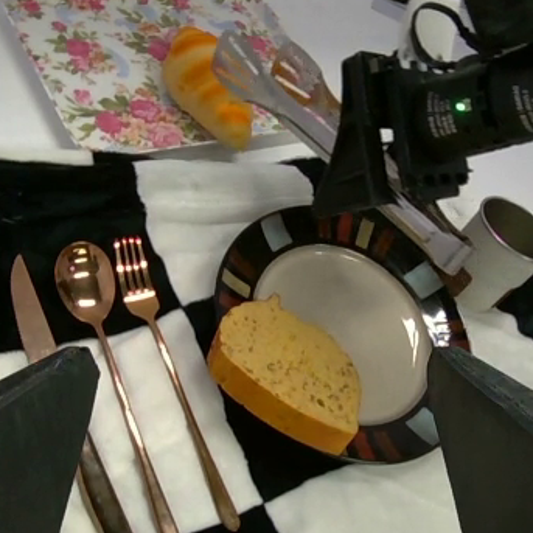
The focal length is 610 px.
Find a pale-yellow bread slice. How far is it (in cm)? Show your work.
Location: (280, 365)
Endpoints: (221, 321), (357, 424)
Span in the image = √((357 − 221)² + (424 − 321)²) = 171 px
True span ≈ 11.2 cm
Depth = focal length × true span / span in the image = 610 × 11.2 / 171 = 40.0 cm
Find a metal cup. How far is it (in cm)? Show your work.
Location: (512, 241)
Endpoints: (468, 223), (518, 285)
Span in the image = √((518 − 468)² + (285 − 223)²) = 80 px
True span ≈ 6.9 cm
Depth = focal length × true span / span in the image = 610 × 6.9 / 80 = 52.6 cm
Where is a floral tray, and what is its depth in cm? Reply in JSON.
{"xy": [97, 39], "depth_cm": 56.8}
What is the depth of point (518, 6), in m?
0.32
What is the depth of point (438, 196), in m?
0.42
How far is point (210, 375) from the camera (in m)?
0.42
